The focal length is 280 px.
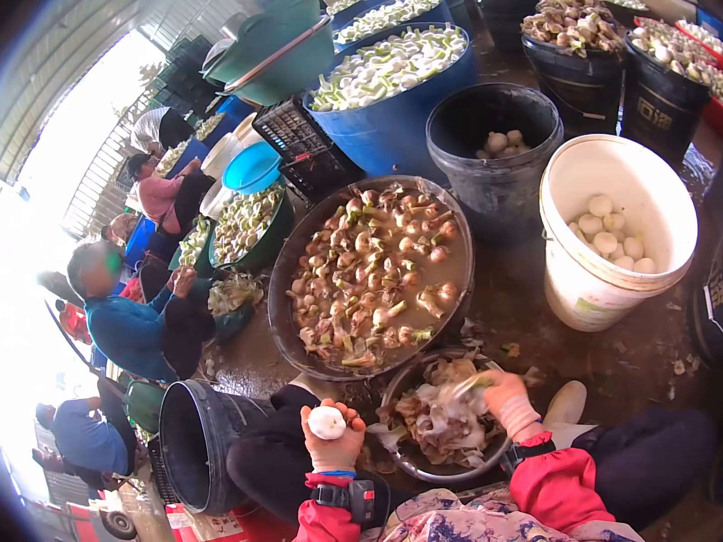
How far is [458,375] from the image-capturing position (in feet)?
1.778

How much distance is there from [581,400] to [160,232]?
2693mm

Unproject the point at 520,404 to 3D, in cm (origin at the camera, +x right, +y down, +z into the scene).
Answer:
(23.4, 20.1, 33.4)

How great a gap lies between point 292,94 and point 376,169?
1.594 ft

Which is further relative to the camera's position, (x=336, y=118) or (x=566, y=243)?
(x=336, y=118)

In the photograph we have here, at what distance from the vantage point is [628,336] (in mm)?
452

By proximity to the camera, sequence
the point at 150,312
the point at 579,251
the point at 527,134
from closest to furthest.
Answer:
the point at 579,251 < the point at 527,134 < the point at 150,312

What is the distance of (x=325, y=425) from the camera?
38.6cm

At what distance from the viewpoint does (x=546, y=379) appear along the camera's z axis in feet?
1.761

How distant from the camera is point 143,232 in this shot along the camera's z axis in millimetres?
1890

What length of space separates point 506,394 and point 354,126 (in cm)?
74.4

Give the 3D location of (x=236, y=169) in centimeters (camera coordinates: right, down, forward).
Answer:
(-65.7, -52.4, 128.2)

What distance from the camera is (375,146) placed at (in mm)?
794

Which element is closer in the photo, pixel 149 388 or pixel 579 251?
pixel 579 251

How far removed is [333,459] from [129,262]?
251.3 cm

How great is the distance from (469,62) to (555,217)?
57.3cm

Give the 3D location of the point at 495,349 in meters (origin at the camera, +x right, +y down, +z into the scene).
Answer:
(0.340, 0.202, 0.638)

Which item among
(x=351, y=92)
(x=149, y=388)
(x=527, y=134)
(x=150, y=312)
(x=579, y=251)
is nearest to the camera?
(x=579, y=251)

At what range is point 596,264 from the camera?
29.4 cm

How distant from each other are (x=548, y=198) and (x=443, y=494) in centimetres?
52.3

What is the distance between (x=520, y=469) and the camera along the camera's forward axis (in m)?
0.272

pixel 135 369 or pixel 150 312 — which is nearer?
pixel 150 312

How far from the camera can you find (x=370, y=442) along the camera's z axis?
0.698 metres
